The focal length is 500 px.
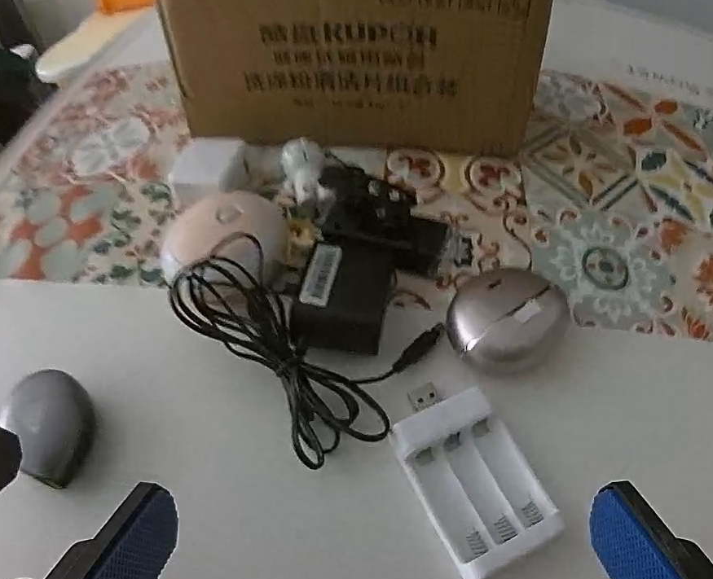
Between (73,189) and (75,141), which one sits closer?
(73,189)

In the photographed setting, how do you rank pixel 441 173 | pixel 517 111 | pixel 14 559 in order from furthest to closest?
pixel 441 173 → pixel 517 111 → pixel 14 559

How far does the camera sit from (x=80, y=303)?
0.882 ft

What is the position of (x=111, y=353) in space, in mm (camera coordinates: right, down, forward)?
(-132, 32, 246)

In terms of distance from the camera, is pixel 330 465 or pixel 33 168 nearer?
pixel 330 465

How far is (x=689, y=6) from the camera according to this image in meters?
0.848

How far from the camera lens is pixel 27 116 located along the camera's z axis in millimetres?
463

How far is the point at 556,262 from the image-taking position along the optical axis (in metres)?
0.271

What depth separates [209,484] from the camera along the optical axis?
0.660 feet

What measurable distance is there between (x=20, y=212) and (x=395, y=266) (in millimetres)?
300

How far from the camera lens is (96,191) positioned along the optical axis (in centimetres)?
33.2

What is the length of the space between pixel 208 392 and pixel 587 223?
0.242 m

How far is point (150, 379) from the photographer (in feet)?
0.772

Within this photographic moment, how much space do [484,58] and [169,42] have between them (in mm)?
192

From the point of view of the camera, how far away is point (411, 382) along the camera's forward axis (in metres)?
0.229

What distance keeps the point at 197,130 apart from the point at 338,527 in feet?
0.910

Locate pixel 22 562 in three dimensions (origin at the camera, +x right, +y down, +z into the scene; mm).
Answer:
(-164, 124, 175)

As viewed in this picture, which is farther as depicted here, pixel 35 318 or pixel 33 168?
pixel 33 168

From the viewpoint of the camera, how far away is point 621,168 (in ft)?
1.066

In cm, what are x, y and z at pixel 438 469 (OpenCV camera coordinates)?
(3.4, 7.4, 19.7)

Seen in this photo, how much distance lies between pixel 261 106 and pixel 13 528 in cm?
28.8

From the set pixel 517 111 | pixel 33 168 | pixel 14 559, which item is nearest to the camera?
pixel 14 559

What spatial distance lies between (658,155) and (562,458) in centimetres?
27.3
